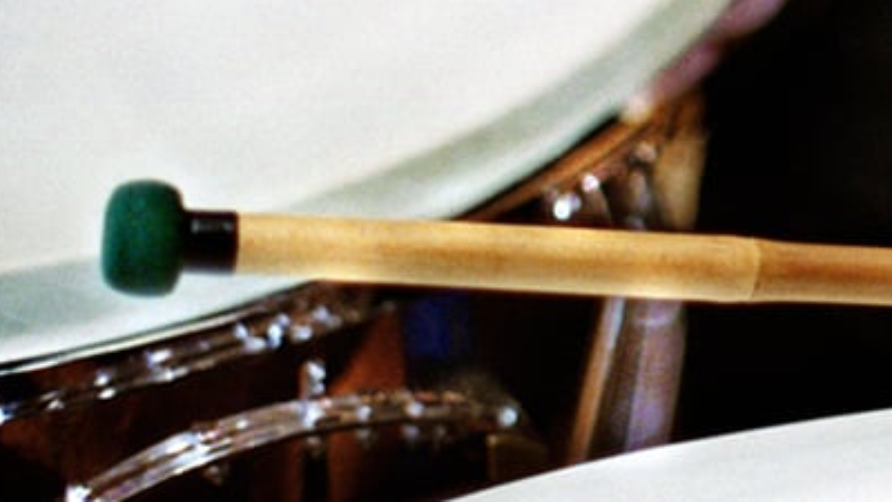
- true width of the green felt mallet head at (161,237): 0.028 meters
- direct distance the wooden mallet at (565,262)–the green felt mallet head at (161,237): 0.104 meters
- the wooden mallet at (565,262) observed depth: 0.703 meters
